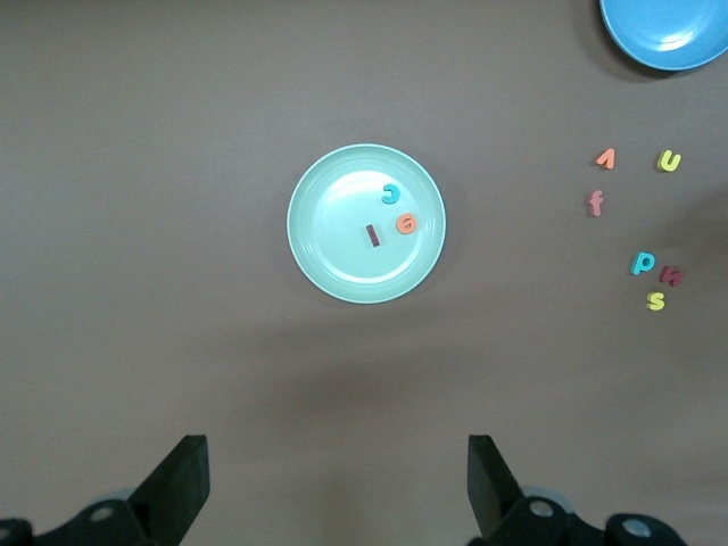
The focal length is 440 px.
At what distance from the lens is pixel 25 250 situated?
56.2 centimetres

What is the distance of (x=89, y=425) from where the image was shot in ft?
1.962

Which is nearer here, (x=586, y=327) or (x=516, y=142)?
(x=516, y=142)

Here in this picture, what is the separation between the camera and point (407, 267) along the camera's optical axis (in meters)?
0.575

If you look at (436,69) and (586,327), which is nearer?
(436,69)

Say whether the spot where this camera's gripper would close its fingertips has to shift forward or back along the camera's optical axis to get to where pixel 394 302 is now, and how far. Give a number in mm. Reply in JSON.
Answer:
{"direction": "forward", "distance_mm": 427}

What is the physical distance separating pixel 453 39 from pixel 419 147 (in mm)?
139

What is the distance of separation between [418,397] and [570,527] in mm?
525

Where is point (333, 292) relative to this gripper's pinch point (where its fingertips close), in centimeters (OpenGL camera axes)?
(-3.3, 4.3, -40.1)

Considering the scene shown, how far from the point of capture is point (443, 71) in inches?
21.76

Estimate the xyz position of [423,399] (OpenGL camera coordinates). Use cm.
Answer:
(7.8, -16.9, -61.2)

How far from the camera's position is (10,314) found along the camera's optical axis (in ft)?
1.878

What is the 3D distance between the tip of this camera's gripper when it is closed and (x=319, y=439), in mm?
482

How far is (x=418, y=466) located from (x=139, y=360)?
16.22 inches

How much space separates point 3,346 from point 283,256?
0.390 m

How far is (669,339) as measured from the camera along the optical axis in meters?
0.615

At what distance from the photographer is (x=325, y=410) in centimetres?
60.8

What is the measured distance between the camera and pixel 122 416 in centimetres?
59.8

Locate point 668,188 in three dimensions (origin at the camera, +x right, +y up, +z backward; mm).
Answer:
(403, 120, -585)

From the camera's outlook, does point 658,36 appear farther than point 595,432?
No

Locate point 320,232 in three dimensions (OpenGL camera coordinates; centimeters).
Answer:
(-6.1, 5.8, -56.7)

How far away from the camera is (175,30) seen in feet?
1.750

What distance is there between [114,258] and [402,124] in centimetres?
41.0

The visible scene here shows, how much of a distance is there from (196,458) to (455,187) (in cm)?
49.8

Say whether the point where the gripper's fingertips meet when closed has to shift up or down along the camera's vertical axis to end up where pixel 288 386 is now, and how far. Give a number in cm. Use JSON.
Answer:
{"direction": "down", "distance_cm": 8.5}
